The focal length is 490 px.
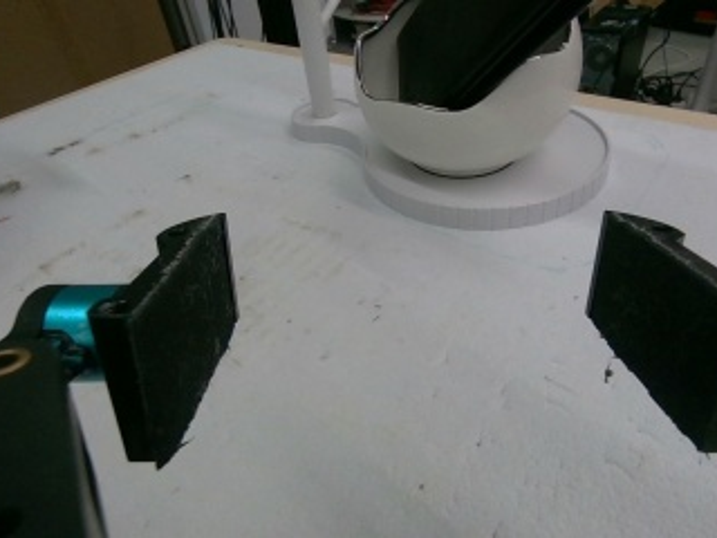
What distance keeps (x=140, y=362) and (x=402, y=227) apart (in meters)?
0.23

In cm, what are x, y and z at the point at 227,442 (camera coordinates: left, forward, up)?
(5.2, 19.3, -6.9)

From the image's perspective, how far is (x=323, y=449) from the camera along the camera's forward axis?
18.4 cm

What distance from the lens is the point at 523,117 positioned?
256mm

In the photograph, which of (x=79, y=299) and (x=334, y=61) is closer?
(x=79, y=299)

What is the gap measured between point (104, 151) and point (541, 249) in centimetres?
38.4

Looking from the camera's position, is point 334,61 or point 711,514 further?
point 334,61

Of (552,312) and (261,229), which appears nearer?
(552,312)

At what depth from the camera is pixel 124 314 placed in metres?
0.07

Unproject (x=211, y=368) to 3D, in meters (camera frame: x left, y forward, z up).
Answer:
(0.029, 0.098, -0.020)

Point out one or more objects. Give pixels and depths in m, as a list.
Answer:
- black slab (482,43): 0.229 m

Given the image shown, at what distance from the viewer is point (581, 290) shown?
0.24 metres

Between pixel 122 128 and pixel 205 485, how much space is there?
40.7cm

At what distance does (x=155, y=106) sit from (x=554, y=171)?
414 millimetres

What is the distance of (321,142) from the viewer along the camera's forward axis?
0.39m

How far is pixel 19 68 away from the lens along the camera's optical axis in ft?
5.17

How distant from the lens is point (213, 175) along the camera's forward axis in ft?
1.24

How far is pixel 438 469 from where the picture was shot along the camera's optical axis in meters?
0.17
